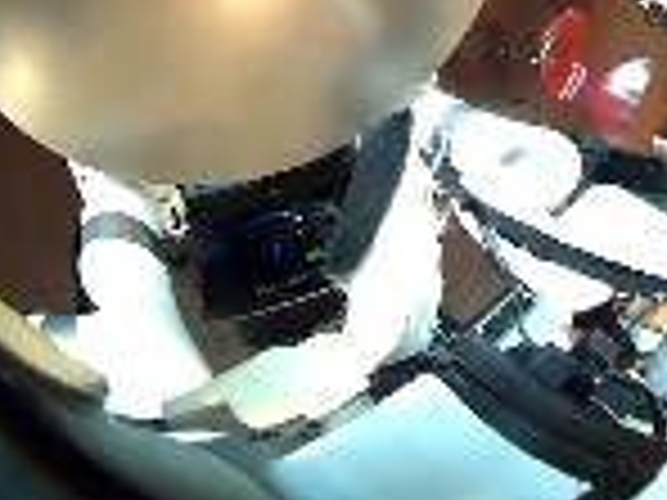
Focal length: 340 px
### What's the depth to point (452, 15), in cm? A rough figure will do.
41

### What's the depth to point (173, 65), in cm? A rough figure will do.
33

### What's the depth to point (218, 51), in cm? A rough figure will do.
34

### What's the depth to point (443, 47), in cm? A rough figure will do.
44

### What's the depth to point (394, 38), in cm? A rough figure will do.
40

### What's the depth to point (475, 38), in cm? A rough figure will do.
135

